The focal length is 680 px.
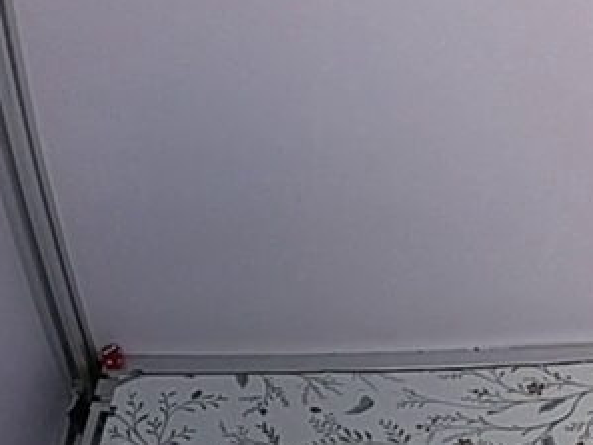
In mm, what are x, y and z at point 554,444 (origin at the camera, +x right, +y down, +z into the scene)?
(206, 175, 497)

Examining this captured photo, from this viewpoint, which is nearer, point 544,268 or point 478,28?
point 478,28

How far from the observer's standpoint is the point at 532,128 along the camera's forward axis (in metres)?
0.50

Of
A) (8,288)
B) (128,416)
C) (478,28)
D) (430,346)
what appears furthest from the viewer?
(430,346)

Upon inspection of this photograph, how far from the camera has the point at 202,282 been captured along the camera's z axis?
58.4 centimetres

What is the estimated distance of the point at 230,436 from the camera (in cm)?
52.5

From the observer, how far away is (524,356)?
585mm

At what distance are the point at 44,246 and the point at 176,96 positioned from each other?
6.74 inches

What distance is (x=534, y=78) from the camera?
0.48 meters

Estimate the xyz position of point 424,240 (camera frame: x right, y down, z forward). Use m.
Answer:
(0.105, 0.014, 0.555)

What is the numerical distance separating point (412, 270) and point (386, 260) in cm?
2.5

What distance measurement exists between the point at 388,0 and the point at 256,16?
0.302 ft

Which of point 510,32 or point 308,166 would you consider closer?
point 510,32

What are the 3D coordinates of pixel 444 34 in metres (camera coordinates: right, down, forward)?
(0.104, -0.135, 0.466)

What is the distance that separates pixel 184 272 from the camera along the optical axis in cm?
57.8

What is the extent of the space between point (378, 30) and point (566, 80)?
147 millimetres

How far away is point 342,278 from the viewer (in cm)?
57.6

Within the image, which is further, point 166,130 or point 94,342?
point 94,342

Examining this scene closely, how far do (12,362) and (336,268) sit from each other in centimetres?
27.9

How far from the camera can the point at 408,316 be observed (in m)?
0.59

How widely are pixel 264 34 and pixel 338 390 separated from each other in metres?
0.30

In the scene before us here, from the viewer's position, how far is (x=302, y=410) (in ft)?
1.79

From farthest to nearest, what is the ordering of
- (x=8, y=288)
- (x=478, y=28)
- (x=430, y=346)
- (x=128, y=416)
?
1. (x=430, y=346)
2. (x=128, y=416)
3. (x=8, y=288)
4. (x=478, y=28)
